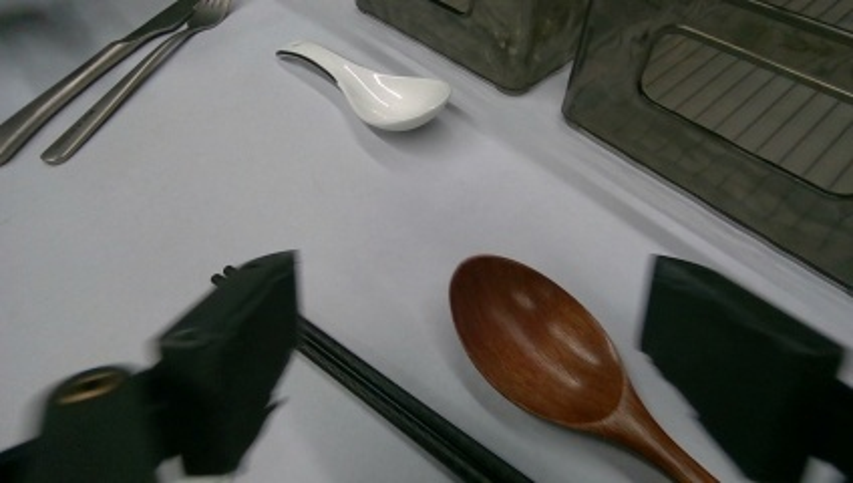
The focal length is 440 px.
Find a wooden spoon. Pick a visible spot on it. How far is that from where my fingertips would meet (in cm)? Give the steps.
Where the fingertips would meet: pixel (461, 267), depth ~ 11.2 cm
Wooden spoon: pixel (544, 349), depth ~ 14.5 cm
Ahead = object depth - fingertip depth = 14.5 - 11.2 = 3.3 cm
Right of the fingertips ~ 3.0 cm
Down from the fingertips ~ 2.9 cm
Total distance = sqrt(ahead**2 + right**2 + down**2) = sqrt(3.3**2 + 3.0**2 + 2.9**2) = 5.3 cm
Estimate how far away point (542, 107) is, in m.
0.23
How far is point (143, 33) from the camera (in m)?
0.29
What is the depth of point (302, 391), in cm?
14.6
